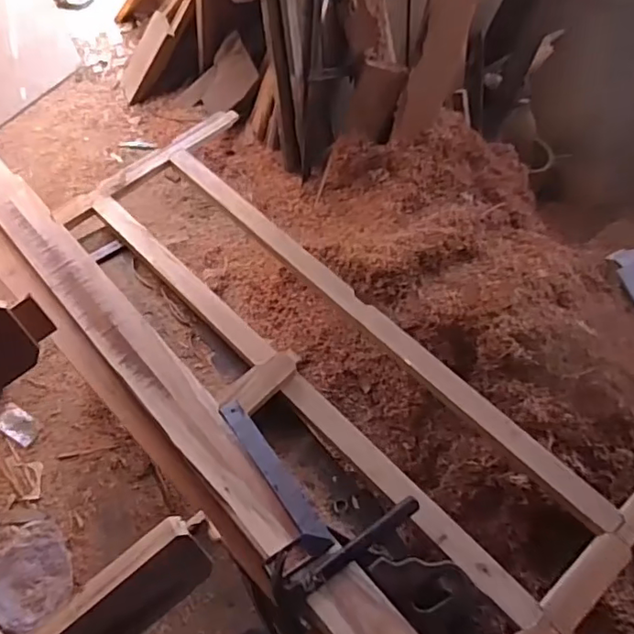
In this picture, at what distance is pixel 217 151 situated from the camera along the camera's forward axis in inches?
84.49

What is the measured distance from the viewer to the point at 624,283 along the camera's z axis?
5.181 ft

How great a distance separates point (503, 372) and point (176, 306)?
0.749 meters

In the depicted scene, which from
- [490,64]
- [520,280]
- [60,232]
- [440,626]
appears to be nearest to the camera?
[440,626]

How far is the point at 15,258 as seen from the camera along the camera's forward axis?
47.70 inches

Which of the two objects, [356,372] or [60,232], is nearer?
[60,232]

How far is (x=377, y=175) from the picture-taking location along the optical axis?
1.686 metres

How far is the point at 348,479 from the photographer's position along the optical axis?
1.058 meters

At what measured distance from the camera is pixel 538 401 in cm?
134.3

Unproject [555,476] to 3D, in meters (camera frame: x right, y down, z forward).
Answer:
(0.413, 0.286, 1.073)

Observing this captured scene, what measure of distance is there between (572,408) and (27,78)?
2.286m

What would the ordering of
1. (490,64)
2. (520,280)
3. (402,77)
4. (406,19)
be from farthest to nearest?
(490,64)
(406,19)
(402,77)
(520,280)

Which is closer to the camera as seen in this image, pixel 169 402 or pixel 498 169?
pixel 169 402

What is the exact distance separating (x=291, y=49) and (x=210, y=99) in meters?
0.709

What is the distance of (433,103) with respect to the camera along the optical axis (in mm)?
1755

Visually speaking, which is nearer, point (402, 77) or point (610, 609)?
point (610, 609)

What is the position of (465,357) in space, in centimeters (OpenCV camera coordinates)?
(34.5, 10.1, 142.8)

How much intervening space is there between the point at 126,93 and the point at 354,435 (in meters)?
1.852

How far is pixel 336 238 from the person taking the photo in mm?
1668

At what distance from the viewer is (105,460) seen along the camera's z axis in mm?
1521

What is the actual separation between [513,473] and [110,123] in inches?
74.89

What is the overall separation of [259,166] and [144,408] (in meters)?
1.195

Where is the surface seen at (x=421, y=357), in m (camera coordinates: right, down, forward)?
(0.197, 0.082, 1.153)
